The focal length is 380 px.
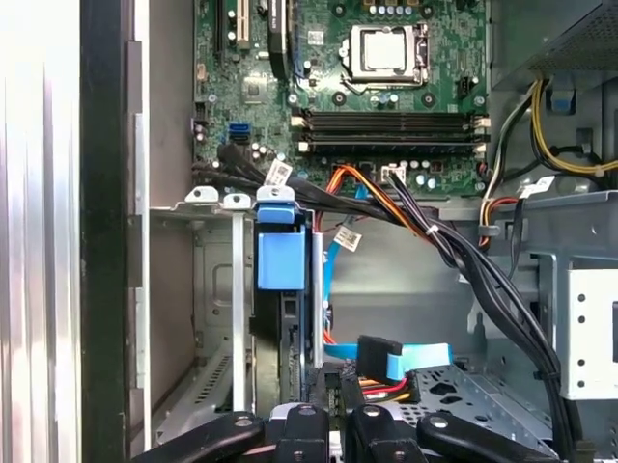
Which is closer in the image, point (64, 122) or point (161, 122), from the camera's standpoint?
point (161, 122)

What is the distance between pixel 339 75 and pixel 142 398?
0.275m

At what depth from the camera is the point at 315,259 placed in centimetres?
19.0

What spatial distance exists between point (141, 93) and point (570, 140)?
0.348 m

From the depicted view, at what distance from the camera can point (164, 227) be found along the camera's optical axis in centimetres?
25.6

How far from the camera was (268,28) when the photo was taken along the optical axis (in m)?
0.250

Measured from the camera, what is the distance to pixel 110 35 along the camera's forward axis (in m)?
0.158

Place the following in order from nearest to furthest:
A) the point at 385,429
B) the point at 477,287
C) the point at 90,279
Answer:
the point at 385,429, the point at 90,279, the point at 477,287

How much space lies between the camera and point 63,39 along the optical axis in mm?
331

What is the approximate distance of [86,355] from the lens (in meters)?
0.160

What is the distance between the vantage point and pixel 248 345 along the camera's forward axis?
0.603 ft

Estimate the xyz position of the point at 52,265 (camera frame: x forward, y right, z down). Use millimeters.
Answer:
(332, -225, 26)

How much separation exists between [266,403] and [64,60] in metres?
0.339

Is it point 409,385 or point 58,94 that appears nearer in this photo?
point 409,385

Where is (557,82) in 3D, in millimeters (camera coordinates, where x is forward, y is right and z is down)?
(316, 208, -128)

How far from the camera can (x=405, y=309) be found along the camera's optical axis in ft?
1.112

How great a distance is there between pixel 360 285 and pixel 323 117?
14.7cm
